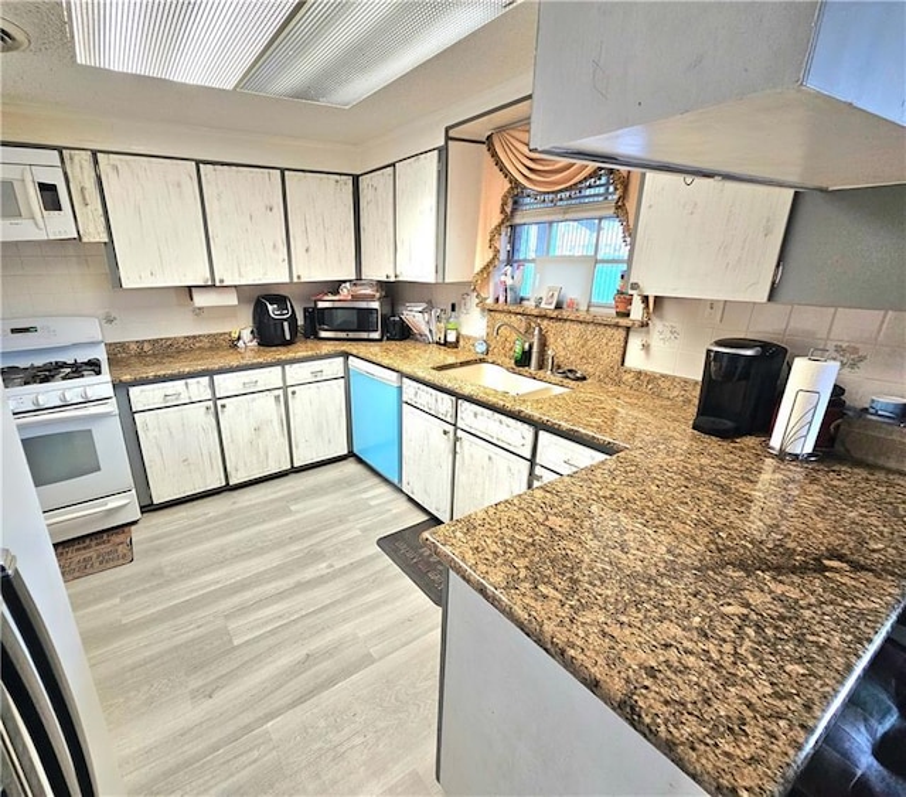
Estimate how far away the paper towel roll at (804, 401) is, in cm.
136.4
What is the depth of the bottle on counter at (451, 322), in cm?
310.2
